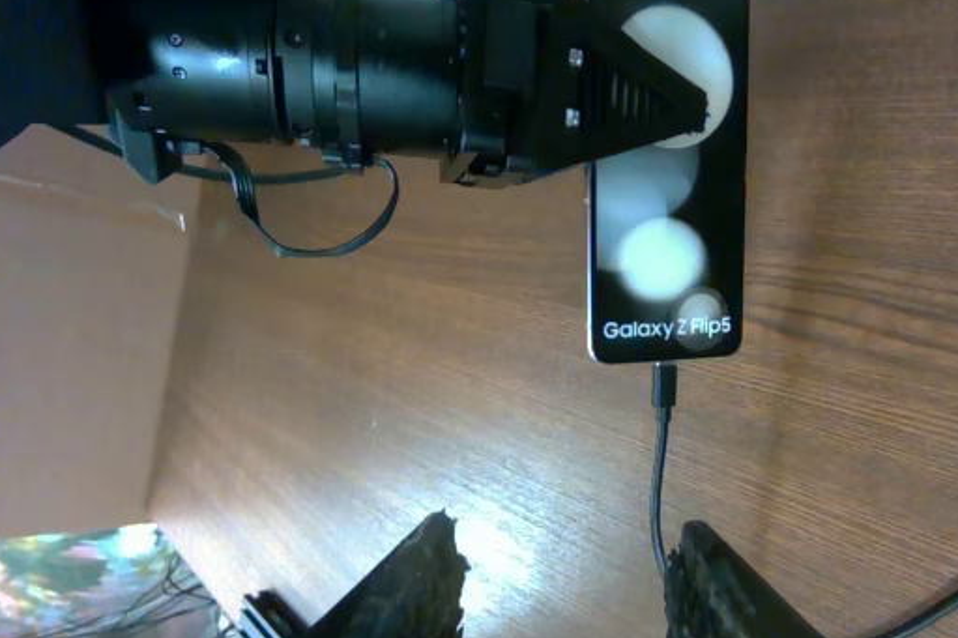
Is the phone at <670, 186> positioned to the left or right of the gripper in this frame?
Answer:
right
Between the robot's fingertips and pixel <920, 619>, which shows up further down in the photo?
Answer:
pixel <920, 619>
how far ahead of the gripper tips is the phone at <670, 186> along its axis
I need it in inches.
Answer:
7.3 in
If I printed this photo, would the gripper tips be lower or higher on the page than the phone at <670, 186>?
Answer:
lower
